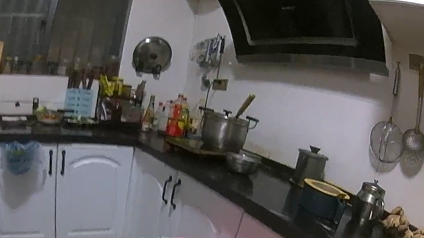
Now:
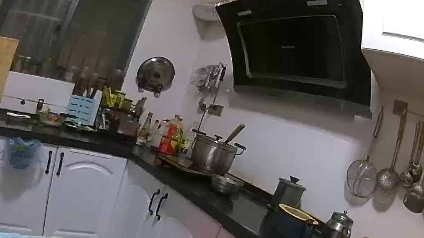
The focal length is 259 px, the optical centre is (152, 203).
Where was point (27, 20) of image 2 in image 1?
[9, 21]
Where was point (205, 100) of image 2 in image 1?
[208, 75]
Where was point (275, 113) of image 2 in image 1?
[284, 80]
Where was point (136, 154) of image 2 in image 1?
[143, 141]
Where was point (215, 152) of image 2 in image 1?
[226, 129]
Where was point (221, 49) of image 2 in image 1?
[217, 20]
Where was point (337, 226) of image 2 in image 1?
[369, 198]
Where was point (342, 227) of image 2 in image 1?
[374, 198]
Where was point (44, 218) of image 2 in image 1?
[55, 221]
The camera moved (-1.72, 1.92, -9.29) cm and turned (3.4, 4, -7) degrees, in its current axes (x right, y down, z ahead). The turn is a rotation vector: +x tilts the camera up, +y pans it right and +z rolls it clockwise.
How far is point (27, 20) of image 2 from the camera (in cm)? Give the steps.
In image 1: (9, 21)
Lens distortion: too large to triangulate
Depth ≈ 142.5 cm
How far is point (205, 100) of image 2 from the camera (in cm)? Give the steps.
In image 1: (208, 75)
Lens distortion: too large to triangulate
Depth ≈ 178.9 cm
